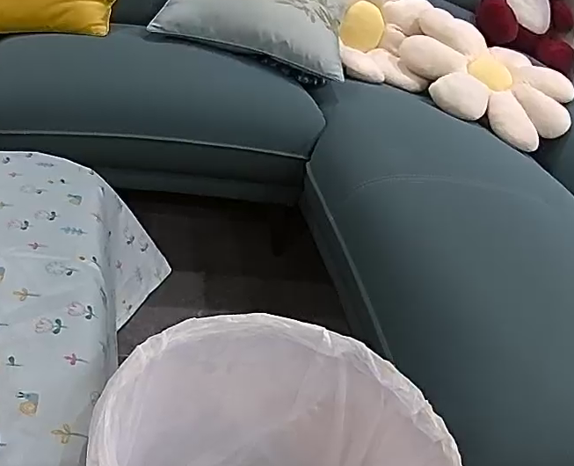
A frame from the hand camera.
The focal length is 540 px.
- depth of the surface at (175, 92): 0.991m
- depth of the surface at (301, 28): 1.164m
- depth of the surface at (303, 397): 0.424m
